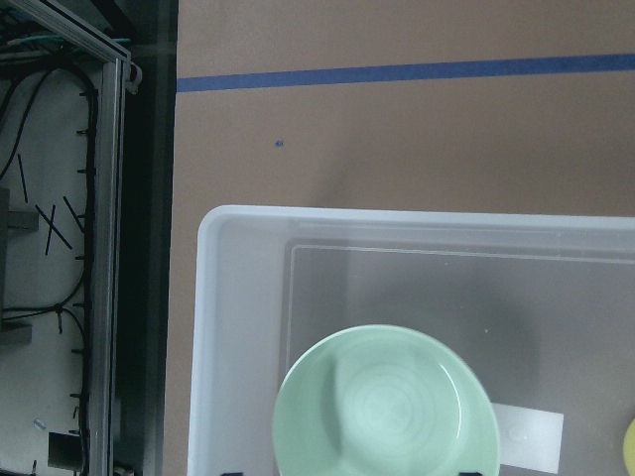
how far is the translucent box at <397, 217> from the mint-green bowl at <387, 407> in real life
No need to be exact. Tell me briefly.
Looks like 15 centimetres.

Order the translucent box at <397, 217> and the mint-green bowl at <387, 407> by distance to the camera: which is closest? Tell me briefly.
The closer one is the translucent box.

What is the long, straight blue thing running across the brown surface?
A strip of tape

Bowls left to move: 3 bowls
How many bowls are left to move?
3 bowls

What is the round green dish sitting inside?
A translucent plastic bin

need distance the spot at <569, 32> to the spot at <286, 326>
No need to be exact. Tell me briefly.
approx 25 centimetres

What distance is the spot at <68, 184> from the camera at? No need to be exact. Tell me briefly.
About 118 centimetres from the camera.

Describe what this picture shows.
A view from above of a translucent plastic bin holding a pale green bowl, a white rectangle and part of a yellow object, on a brown surface with a strip of blue tape, with black cables off to the left.

